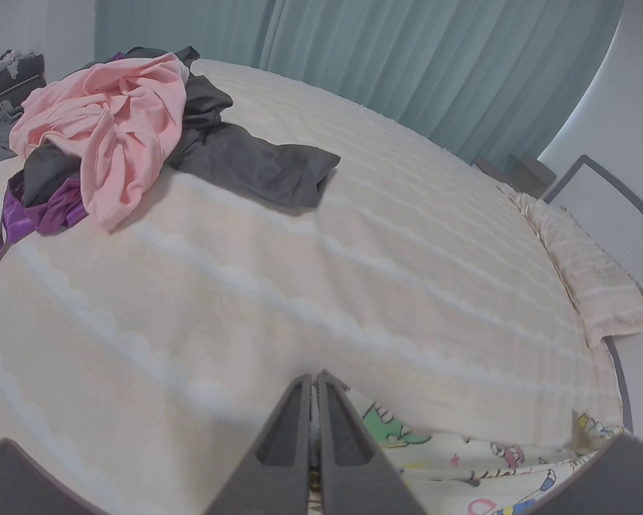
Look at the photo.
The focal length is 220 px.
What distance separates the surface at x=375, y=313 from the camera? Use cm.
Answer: 17.0 cm
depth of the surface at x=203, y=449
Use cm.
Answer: 8.0 cm
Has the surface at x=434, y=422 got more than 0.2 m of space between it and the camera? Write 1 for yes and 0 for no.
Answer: 0
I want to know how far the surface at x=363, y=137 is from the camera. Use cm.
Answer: 48.5 cm
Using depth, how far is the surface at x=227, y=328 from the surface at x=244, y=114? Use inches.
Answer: 15.4 in
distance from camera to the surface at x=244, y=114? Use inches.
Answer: 14.0 in
